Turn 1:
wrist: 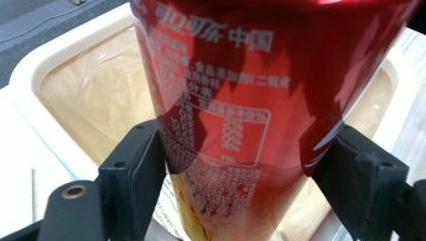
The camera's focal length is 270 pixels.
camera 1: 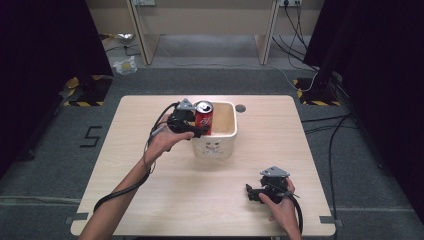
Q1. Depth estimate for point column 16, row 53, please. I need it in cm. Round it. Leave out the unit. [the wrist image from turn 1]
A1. 126

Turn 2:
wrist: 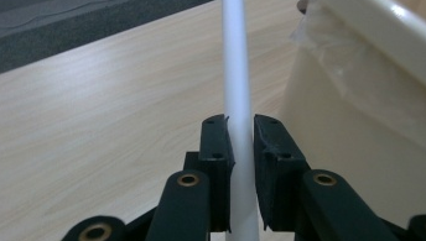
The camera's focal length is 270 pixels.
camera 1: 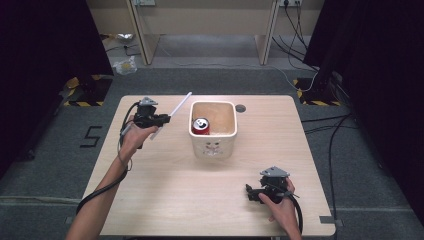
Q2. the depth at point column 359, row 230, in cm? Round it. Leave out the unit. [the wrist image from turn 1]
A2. 7

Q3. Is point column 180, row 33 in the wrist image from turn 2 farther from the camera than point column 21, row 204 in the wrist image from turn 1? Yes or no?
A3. yes

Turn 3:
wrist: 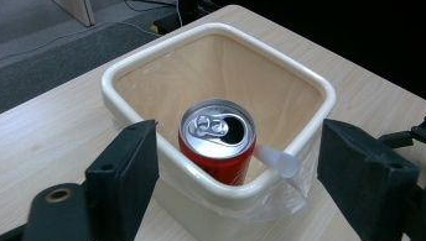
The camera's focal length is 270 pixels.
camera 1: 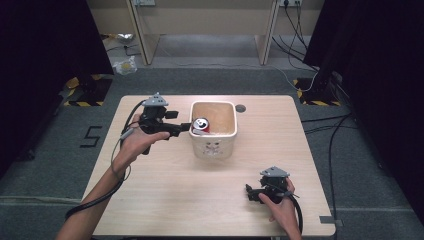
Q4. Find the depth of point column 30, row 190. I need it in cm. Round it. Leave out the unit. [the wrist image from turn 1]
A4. 25

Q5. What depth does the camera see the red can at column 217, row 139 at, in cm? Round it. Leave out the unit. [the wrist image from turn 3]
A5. 18

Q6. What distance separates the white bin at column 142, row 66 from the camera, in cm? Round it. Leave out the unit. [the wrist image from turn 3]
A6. 25

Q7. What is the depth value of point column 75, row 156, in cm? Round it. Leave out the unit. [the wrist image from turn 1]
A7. 10

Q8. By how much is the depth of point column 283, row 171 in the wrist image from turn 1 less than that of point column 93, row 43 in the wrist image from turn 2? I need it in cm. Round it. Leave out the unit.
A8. 24

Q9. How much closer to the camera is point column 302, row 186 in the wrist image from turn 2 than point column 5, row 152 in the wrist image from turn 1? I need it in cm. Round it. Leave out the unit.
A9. 20

